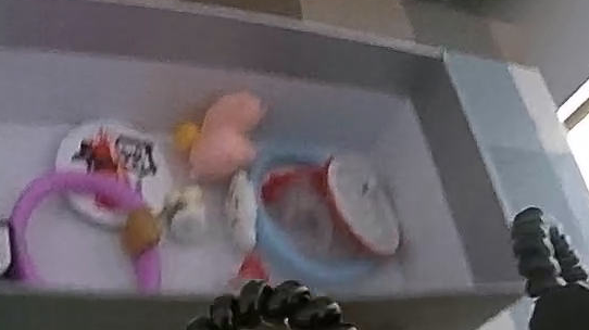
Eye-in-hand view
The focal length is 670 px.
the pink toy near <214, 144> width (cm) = 3
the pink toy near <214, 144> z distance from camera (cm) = 23
